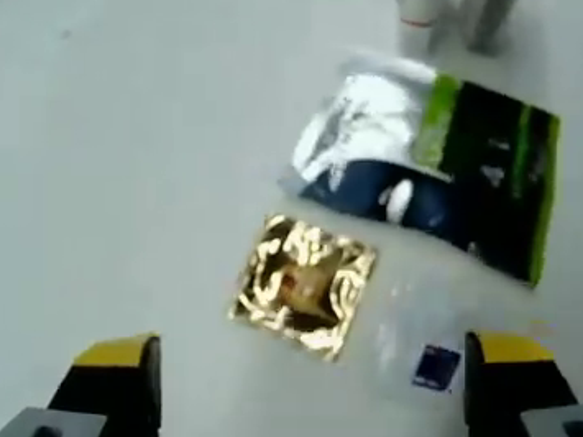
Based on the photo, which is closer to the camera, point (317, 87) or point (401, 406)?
point (401, 406)

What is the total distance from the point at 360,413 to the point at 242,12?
300 mm

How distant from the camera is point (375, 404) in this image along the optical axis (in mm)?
157

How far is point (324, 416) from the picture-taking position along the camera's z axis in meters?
0.160

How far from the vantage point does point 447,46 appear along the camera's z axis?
0.212 m

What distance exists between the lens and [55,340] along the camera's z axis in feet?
0.636

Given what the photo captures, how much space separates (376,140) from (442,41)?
0.103m

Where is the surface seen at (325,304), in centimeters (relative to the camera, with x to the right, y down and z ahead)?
(1.8, 4.5, 17.7)

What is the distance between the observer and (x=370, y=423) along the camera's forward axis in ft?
0.508

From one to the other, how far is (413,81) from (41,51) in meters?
0.410

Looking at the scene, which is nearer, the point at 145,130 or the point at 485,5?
the point at 485,5

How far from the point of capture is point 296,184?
0.650ft

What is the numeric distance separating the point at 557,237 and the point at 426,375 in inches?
4.42

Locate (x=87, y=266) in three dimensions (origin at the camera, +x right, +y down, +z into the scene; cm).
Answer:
(-13.8, 3.5, 20.6)

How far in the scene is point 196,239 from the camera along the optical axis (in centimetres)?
20.0

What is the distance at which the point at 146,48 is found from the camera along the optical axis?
260 mm

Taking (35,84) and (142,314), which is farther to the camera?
(35,84)
